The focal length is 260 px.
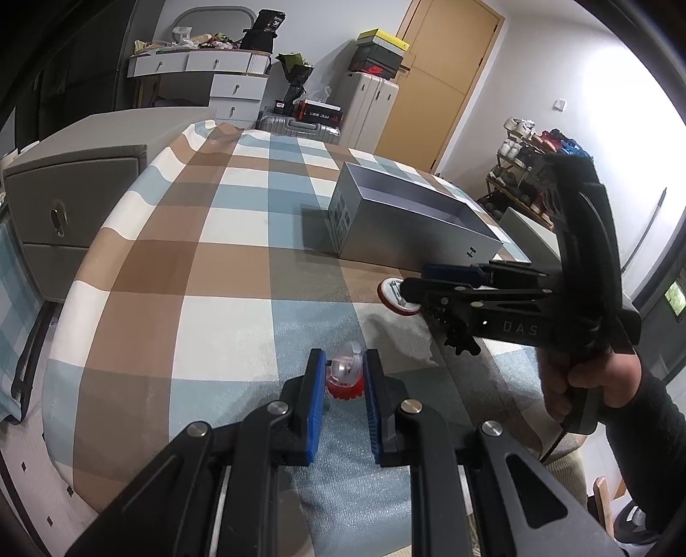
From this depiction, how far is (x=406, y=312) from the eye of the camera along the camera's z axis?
0.716 feet

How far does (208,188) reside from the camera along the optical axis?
0.875 ft

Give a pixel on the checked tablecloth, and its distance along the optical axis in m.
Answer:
(223, 257), 0.198 m

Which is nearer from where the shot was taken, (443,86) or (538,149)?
(538,149)

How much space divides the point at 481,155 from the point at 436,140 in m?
0.491

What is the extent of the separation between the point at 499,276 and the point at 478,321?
86mm

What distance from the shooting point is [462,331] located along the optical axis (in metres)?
0.193

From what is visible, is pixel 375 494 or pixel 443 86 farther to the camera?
pixel 443 86

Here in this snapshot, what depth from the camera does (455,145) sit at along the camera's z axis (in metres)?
2.153

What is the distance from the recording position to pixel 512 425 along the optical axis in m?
0.164

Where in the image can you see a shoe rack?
(528, 172)

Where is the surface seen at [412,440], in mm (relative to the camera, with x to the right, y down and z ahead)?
(20, 44, 68)

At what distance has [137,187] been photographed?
0.200 m

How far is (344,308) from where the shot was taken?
7.91 inches

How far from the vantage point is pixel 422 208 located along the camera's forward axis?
321 millimetres

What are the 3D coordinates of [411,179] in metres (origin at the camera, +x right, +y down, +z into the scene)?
(0.156, -0.261, 0.553)

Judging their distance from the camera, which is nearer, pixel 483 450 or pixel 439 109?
pixel 483 450

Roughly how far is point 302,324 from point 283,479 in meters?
0.102

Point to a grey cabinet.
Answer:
(64,214)

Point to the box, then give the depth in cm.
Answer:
[407,223], 22.5 cm

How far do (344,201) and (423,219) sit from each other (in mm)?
77
